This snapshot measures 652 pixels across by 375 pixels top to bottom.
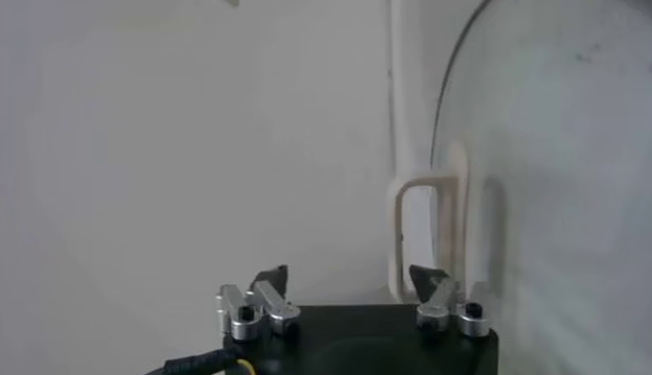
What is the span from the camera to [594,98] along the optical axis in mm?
138

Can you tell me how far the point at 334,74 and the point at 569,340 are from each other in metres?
0.518

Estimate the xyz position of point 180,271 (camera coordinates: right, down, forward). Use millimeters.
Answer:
(-288, 165, 677)

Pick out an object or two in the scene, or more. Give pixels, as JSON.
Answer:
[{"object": "glass lid", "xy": [548, 154]}]

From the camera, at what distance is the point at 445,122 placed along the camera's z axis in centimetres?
32.0

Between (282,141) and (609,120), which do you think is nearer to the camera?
(609,120)

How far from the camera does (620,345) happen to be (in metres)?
0.132

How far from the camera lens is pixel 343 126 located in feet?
2.000

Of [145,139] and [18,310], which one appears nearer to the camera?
[145,139]

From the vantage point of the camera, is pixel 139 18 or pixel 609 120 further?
pixel 139 18

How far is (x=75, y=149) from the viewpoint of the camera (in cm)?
63.5

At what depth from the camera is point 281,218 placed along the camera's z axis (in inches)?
25.50

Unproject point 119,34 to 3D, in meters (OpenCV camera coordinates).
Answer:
(-0.353, -0.260, 0.590)

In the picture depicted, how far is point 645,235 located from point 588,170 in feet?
0.113

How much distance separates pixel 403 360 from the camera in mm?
131

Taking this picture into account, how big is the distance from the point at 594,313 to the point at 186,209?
63.3cm

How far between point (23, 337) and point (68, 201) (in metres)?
0.333

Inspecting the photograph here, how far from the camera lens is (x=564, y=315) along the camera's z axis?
0.163 m
